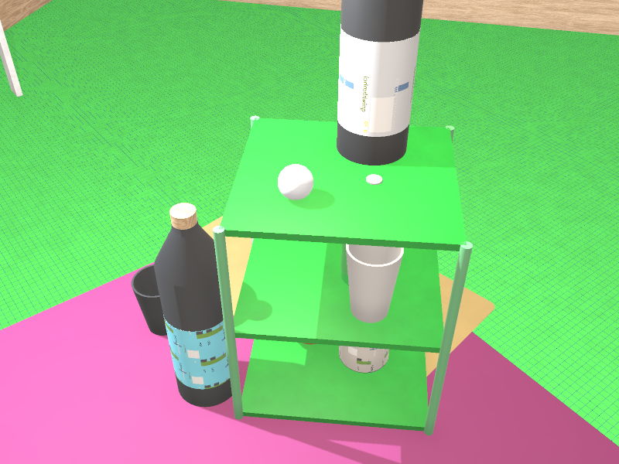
<question>Which is at less depth: the cup at (372,279) or the point at (561,289)? Reply in plain English.</question>
<answer>The closer one is the cup at (372,279).</answer>
<question>State how much farther from the camera the point at (479,456) is than the point at (404,233). Reply in plain English.</question>
<answer>About 16.5cm further away.</answer>
<question>Straight-line distance, the bottle at (193,309) to the ball at (295,182)? Reply in plain English.</question>
<answer>21.1cm or so.</answer>
<question>From this vantage point, how far off is the ball at (295,182)? Reply in plain English.</question>
<answer>69.9cm, roughly.</answer>
<question>What's the camera's distance to the bottle at (193,309)? Reply in plain English.</question>
<answer>Looks like 78.3cm.</answer>
<question>how far away is the point at (550,286) from the camera in this shot
Reply in plain English.</question>
<answer>Roughly 233.4cm.</answer>
